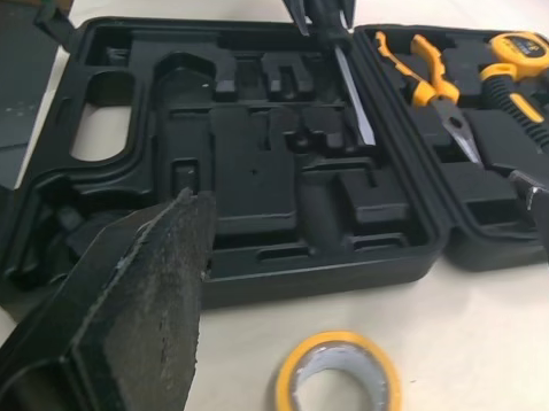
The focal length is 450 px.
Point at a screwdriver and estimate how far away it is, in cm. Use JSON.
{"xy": [323, 7], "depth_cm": 31.0}
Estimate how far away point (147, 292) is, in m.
0.06
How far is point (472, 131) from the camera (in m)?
0.30
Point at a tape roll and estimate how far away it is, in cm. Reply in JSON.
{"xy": [346, 351], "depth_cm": 19.1}
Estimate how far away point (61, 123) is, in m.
0.24
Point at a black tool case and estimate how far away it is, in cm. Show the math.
Position in the image: (244, 114)
Endpoints: (30, 163), (525, 136)
Span in the image = √((525 − 30)² + (163 − 136)²) = 496 px
True span ≈ 28.6 cm
Distance = focal length × true span ÷ span in the image = 450 × 28.6 ÷ 496 = 25.9 cm
